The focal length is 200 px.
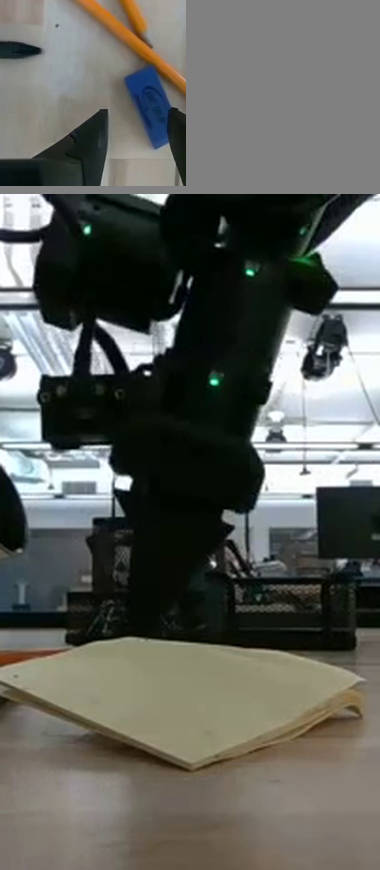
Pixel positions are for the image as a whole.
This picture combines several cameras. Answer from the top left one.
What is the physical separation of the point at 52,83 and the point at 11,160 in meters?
0.094

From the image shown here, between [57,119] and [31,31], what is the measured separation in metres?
0.058

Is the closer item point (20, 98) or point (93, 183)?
point (93, 183)

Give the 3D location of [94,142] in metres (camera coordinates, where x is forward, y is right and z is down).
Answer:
(0.073, 0.001, 0.018)

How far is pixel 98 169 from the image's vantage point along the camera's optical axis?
0.081 metres

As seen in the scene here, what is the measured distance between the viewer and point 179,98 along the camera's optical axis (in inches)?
4.99

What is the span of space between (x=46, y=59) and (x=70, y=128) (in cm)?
4.7

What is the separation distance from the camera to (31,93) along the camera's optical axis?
0.132 meters

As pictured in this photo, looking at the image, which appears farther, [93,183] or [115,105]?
[115,105]

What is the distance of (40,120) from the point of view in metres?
0.133

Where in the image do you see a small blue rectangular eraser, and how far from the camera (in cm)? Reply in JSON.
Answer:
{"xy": [148, 105], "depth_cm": 11.6}

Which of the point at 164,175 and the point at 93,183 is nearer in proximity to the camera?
the point at 93,183

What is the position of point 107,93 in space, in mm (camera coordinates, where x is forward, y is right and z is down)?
(129, 10, 0)

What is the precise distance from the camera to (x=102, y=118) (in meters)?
0.092

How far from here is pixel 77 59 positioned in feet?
0.422

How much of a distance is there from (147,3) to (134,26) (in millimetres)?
20

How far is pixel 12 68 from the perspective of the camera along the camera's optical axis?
131mm

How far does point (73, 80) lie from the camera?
0.130m
